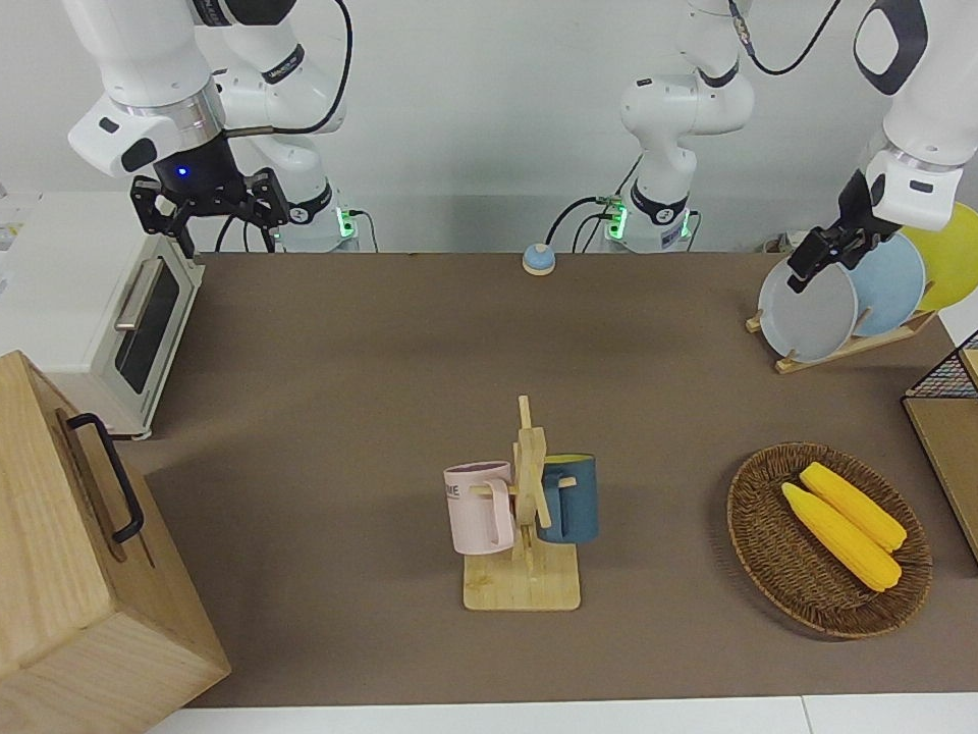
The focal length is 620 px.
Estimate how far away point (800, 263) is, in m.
0.741
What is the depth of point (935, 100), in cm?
56.3
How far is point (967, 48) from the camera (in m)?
0.528
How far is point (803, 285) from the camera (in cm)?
77.2
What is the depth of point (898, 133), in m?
0.605
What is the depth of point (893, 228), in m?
0.682
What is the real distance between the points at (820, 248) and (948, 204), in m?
0.126
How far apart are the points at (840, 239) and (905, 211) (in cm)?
10.7
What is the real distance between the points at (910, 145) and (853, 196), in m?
0.086
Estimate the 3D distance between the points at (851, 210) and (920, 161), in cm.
9.1
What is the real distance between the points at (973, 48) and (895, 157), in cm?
10.9
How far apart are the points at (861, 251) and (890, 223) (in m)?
0.117
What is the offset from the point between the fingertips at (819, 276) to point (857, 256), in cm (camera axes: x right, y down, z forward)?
4.3, -2.4, -1.0
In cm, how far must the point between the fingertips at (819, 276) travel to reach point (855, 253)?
5.0
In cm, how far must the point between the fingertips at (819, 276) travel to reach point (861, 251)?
5.5
